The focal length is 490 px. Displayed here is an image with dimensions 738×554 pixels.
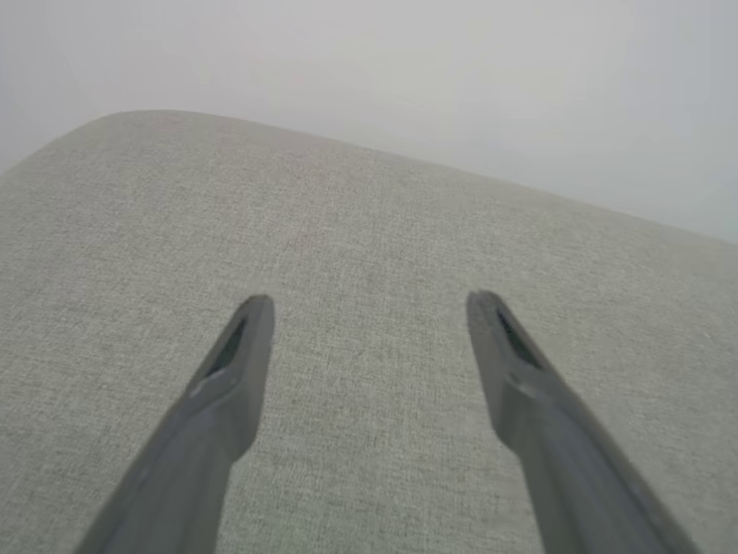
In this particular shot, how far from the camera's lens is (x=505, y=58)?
0.458 metres

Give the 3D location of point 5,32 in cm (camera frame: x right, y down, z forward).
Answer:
(-40.3, -26.9, 50.1)

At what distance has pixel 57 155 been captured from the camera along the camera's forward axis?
321mm

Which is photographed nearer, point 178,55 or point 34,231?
point 34,231

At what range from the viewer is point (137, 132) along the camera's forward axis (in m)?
0.358

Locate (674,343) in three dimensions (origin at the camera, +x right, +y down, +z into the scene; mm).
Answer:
(166, 36, 266)

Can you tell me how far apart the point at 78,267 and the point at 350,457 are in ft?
0.538

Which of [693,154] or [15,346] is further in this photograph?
[693,154]

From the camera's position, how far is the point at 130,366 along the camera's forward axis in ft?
0.665

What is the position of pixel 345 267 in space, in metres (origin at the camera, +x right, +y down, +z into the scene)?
(-0.014, -0.006, 0.266)

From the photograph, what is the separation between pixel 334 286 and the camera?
252 mm

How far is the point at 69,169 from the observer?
308 millimetres

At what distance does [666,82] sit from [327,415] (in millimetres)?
471

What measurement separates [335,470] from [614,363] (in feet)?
0.493

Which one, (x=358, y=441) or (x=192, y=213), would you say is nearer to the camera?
(x=358, y=441)

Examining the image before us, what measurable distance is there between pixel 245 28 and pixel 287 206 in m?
0.276

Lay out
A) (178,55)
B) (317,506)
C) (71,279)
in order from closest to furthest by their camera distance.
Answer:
1. (317,506)
2. (71,279)
3. (178,55)

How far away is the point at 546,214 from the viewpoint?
0.338 m

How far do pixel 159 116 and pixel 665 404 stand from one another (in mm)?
397

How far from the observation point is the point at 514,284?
270 mm

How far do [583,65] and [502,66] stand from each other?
78 mm

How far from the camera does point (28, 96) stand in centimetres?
54.6

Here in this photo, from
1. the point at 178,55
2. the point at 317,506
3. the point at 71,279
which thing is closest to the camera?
the point at 317,506
